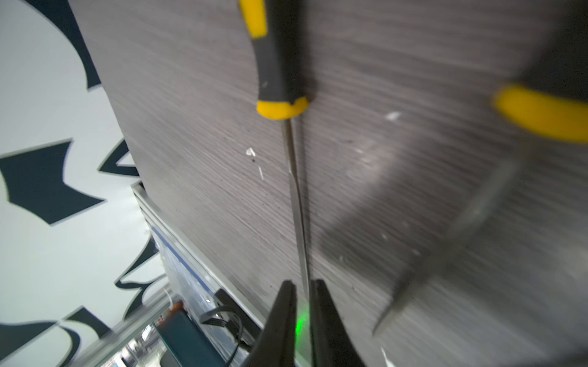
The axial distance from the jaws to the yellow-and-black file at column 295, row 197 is 0.5 in.
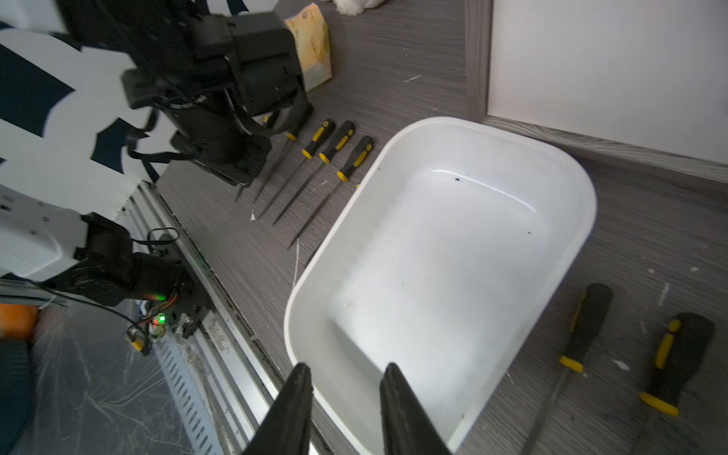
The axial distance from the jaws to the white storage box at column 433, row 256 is 5.9 in.
